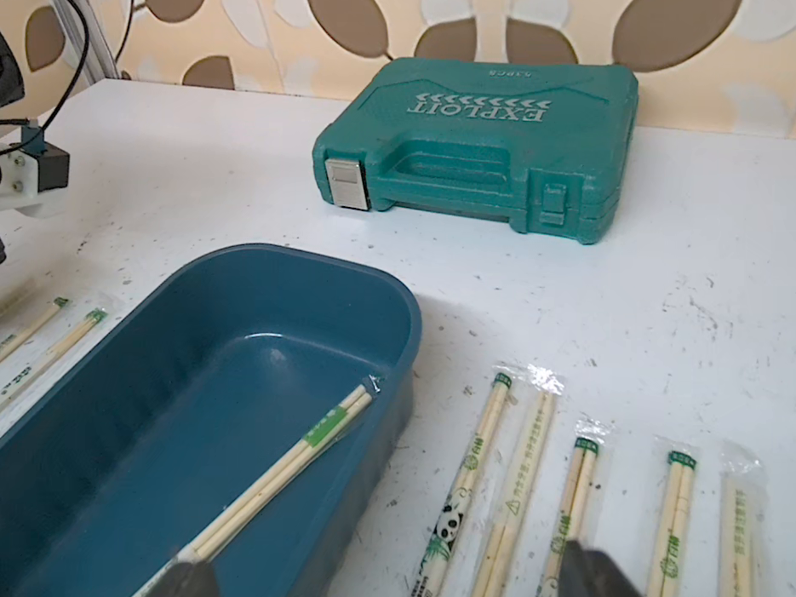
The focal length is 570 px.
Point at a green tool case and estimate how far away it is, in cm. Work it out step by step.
Pixel: (503, 142)
Opposite edges: (339, 115), (625, 158)
Apparent size = sqrt((625 - 339)^2 + (158 - 115)^2) = 289 px
Physical size: about 23.8 cm
Depth = focal length * physical size / apparent size = 570 * 23.8 / 289 = 46.9 cm
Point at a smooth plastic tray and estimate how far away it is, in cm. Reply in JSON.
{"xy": [265, 327], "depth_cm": 38.4}
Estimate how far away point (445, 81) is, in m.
0.535
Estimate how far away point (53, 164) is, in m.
0.405
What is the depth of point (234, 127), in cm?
65.9
